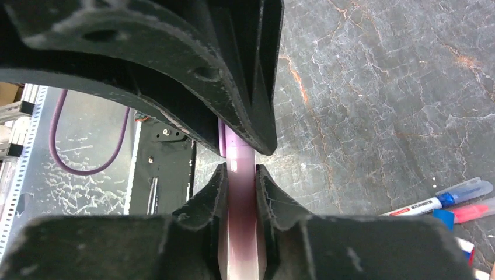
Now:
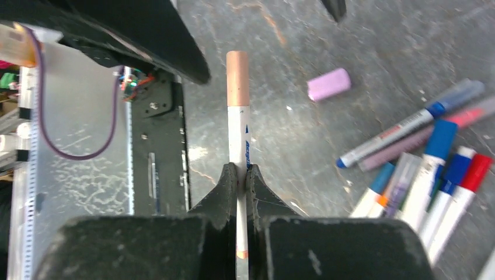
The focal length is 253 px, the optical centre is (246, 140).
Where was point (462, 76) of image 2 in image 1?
[473, 173]
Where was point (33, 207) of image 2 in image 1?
[14, 206]
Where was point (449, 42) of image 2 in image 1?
[464, 137]
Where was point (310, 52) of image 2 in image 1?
[331, 115]
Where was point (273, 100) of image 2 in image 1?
[288, 154]
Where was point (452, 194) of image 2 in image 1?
out of view
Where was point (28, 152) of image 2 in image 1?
[22, 147]
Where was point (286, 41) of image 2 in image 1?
[309, 99]
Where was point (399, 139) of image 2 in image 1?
hidden
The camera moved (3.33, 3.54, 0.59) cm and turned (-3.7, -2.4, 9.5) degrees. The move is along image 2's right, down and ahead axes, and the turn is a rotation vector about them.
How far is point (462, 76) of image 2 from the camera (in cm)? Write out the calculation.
In image 1: (473, 173)
Lens distortion: small
Corrected for the turn = (473, 173) rotated by (3.7, 2.4, -9.5) degrees = (494, 117)
Parallax in y = 117 - 76 = 41 px
Pixels from centre = 117 - 140 = -23 px
Depth = (focal length · move down - pixels from centre · move ahead) / parallax = (253 · 3.54 - (-23) · 0.59) / 41 = (895.62 - (-13.57)) / 41 = 909.19 / 41 = 22.2 cm
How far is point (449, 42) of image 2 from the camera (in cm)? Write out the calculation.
In image 1: (464, 137)
Lens distortion: small
Corrected for the turn = (464, 137) rotated by (3.7, 2.4, -9.5) degrees = (480, 82)
Parallax in y = 82 - 42 = 40 px
Pixels from centre = 82 - 140 = -58 px
Depth = (focal length · move down - pixels from centre · move ahead) / parallax = (253 · 3.54 - (-58) · 0.59) / 40 = (895.62 - (-34.22)) / 40 = 929.84 / 40 = 23.2 cm
